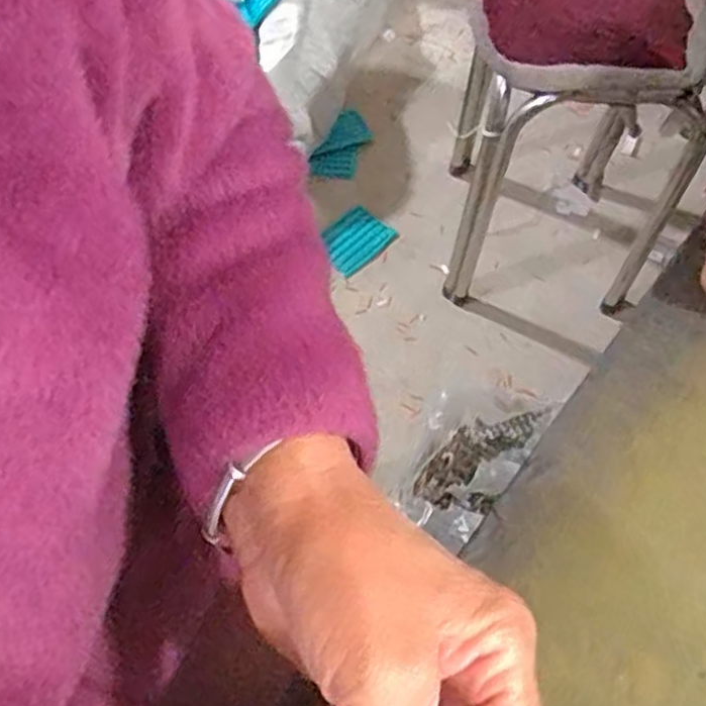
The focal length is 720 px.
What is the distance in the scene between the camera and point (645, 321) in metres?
0.360

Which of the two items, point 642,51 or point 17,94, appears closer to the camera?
point 17,94

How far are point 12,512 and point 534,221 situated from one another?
1.196 m

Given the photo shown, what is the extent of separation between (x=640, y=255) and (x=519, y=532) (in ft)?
3.427

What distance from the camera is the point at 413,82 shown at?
147.5 centimetres

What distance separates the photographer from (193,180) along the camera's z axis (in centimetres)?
29.0

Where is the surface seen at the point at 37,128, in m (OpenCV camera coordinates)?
(-0.076, -0.054, 0.176)

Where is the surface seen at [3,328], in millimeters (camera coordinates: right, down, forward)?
(-93, -7, 198)

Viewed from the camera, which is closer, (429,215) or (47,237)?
(47,237)

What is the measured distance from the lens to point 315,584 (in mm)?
212

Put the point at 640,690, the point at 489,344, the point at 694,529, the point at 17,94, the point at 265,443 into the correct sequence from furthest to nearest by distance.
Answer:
the point at 489,344, the point at 694,529, the point at 640,690, the point at 265,443, the point at 17,94

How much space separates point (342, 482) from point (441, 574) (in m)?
0.043

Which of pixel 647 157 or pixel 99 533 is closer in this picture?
pixel 99 533

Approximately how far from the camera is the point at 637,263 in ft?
4.004

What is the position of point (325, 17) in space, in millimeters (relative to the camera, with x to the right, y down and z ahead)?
(-49, -617, 1307)

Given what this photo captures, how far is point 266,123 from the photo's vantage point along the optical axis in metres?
0.332

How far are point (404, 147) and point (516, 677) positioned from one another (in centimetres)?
131.9

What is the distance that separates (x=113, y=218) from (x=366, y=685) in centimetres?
14.8

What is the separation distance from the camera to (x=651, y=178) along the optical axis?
135.9cm

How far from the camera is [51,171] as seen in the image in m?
0.186

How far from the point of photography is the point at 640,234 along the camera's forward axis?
1.270m

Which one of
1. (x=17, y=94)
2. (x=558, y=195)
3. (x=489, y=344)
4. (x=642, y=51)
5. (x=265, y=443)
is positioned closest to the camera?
(x=17, y=94)

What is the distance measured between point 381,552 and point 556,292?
1074 mm
